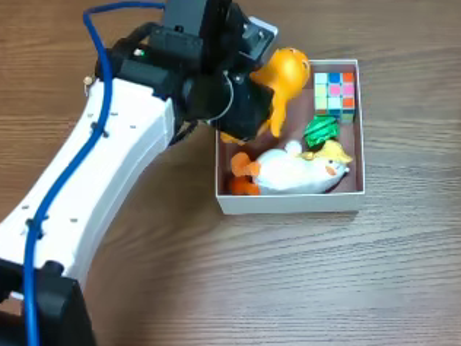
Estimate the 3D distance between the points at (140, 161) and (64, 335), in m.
0.156
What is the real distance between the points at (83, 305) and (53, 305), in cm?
3.0
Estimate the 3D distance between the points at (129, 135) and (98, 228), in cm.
7.5
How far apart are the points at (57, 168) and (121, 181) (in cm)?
4.7
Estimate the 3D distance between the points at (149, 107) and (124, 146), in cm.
4.2
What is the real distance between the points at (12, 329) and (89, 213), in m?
0.094
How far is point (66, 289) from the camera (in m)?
0.411
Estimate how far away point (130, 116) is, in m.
0.516
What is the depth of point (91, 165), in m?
0.479
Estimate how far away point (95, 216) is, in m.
0.466
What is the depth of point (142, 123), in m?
0.516
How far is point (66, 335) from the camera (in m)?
0.416
